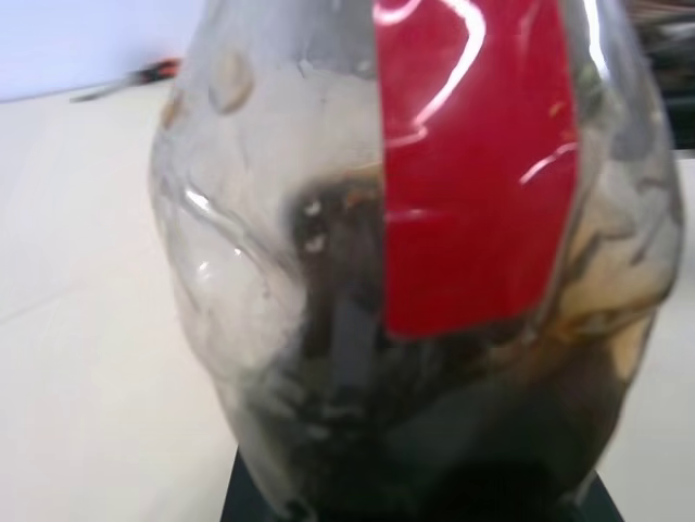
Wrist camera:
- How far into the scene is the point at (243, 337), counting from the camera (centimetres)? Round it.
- 20 centimetres
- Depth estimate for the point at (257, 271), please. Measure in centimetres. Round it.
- 20 centimetres
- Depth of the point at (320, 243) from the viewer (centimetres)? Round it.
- 20 centimetres
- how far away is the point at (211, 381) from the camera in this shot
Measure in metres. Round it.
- 0.21 metres
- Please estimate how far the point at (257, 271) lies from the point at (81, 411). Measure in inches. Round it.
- 4 inches
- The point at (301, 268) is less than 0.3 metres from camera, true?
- yes
